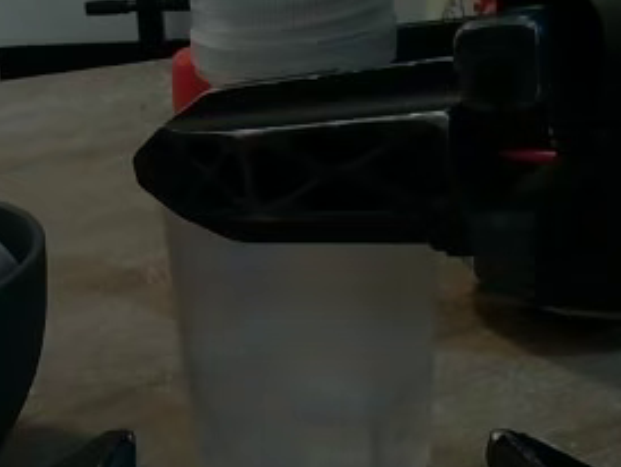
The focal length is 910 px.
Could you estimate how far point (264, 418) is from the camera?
203 mm

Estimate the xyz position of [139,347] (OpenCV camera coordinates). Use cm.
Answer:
(-5.8, 3.8, 30.1)

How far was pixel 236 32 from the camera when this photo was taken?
159mm

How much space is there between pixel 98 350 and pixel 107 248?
0.302ft

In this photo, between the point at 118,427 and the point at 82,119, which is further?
the point at 82,119

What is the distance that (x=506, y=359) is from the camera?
0.296 metres

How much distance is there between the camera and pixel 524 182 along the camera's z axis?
0.134m

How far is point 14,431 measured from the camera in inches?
9.80

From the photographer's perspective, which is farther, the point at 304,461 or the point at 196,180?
the point at 304,461

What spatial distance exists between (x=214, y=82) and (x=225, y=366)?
0.213 ft

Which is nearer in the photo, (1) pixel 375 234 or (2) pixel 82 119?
(1) pixel 375 234

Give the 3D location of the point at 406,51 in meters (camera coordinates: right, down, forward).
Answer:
(0.017, -0.032, 0.171)

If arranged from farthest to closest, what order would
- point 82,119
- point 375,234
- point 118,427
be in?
point 82,119
point 118,427
point 375,234

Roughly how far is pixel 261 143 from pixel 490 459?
0.063 meters

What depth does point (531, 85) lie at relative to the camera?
126mm

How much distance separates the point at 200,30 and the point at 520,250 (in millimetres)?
71

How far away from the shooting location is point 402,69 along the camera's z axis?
0.146 meters

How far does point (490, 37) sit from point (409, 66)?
0.066 feet

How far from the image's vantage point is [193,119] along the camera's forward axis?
0.526 ft

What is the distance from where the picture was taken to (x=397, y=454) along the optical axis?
0.217 m

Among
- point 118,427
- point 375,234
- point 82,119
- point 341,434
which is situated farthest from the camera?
point 82,119

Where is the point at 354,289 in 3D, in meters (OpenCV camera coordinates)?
(0.009, 0.011, 0.187)

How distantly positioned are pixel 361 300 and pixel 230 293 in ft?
0.090
